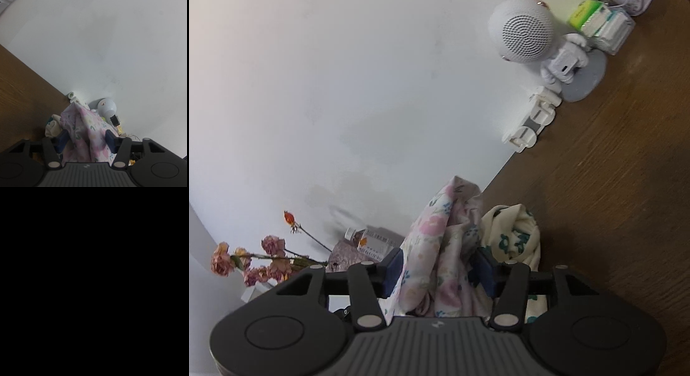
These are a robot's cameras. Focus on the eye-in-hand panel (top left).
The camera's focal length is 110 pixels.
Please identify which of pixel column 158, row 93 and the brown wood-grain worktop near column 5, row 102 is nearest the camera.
The brown wood-grain worktop near column 5, row 102 is closest.
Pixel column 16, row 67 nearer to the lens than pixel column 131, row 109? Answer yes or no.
Yes.
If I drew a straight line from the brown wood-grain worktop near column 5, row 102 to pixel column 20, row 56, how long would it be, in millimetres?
About 162 millimeters.
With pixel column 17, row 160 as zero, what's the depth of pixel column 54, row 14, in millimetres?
Around 154 millimeters deeper.
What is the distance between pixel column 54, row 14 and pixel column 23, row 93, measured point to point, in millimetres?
roughly 196 millimeters
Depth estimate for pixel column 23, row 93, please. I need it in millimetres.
About 188 millimeters from the camera.
